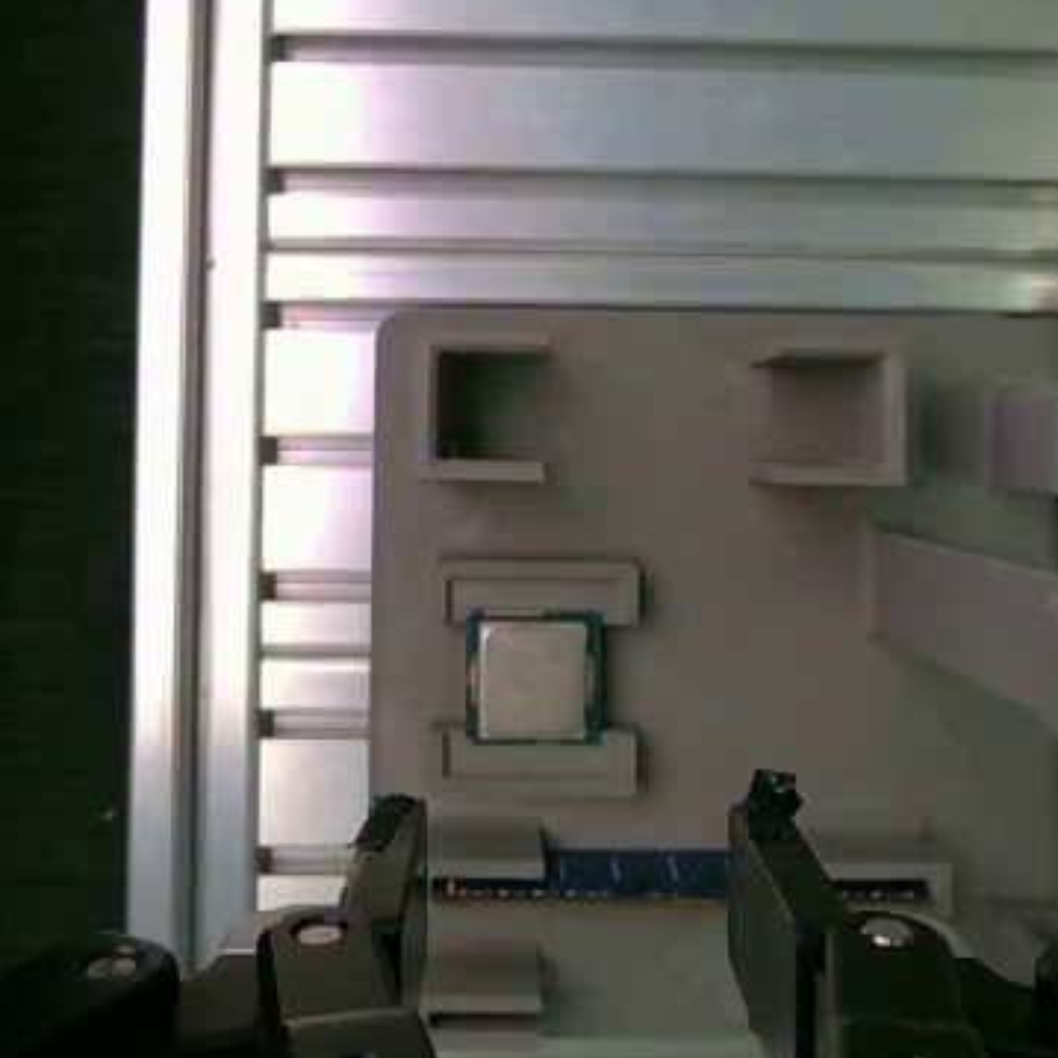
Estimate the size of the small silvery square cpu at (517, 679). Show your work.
Actual span: about 3.6 cm
Edge pixels: (470, 679), (599, 679)
Apparent span = 599 - 470 = 129 px
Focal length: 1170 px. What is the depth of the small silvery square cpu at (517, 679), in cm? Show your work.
Depth = focal length * actual span / apparent span = 1170 * 3.6 / 129 = 32.7 cm
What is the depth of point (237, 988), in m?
0.106
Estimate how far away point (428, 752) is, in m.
0.327
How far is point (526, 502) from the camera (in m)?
0.339
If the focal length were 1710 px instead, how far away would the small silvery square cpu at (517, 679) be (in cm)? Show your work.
Depth = focal length * actual span / apparent span = 1710 * 3.6 / 129 = 47.7 cm
